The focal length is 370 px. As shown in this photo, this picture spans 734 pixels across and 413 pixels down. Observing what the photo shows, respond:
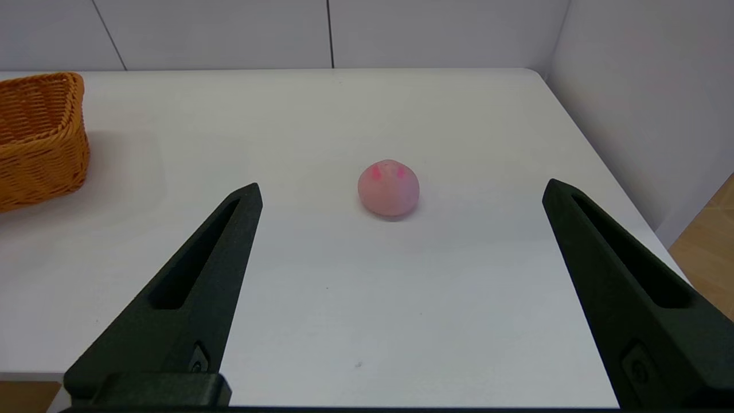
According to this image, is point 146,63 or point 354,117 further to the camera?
point 146,63

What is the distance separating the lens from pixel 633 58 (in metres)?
0.457

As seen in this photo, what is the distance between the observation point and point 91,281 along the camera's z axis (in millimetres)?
361

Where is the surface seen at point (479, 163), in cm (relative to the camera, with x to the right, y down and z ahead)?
(14.4, -5.5, 47.8)

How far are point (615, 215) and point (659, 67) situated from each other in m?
0.178

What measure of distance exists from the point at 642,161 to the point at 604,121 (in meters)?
0.100

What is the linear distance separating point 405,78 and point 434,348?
0.512 meters

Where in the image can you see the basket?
(40, 132)

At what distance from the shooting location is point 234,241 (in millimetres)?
98

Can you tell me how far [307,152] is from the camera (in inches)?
20.07

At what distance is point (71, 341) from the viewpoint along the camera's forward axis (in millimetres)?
315

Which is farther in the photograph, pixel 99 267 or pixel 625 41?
pixel 625 41

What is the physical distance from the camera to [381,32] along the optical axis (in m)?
0.663

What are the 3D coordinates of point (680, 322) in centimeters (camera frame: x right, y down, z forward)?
(6.1, 2.2, 7.1)

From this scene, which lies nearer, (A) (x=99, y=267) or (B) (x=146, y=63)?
(A) (x=99, y=267)

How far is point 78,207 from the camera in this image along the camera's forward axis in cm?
44.4

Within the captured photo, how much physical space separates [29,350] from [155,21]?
59.3 centimetres

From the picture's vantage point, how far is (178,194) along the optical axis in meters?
0.455
